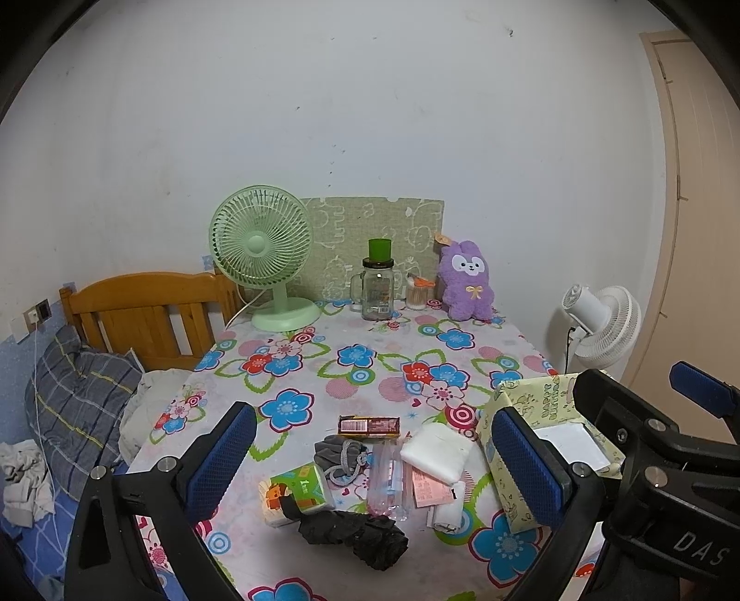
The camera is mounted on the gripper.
**So how far away from us is the surface at (245, 499) in this picture?**
25.6cm

**dist the surface at (245, 499) to the surface at (400, 358)?**
36.7cm

**Which is the far one, the surface at (400, 358) or the surface at (376, 205)?**
the surface at (376, 205)

**Give me the depth of the surface at (490, 222).**
72.7cm

**The surface at (151, 289) — depth?**
69.9cm

**Estimate how far from the lens the surface at (415, 171) is.**
66.1cm

